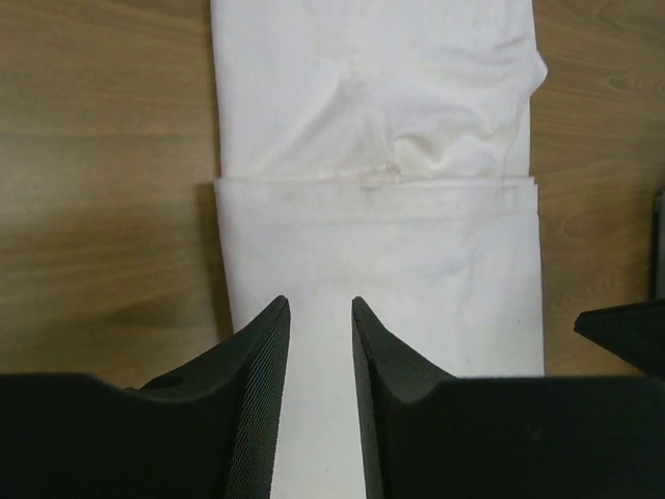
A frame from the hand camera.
the spot at column 168, row 31 or the spot at column 609, row 323 nearer to camera
Return JSON.

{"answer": "spot at column 168, row 31"}

The spot at column 241, row 479 is how far from the camera (millimeters)? Return JSON.

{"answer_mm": 74}

What depth would a depth sensor at the camera report for the spot at column 301, row 473 (millimeters)? Return JSON.

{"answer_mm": 221}

From the spot at column 609, row 323, how far is the spot at column 349, row 454 (millimeters)? Return JSON.

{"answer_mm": 209}

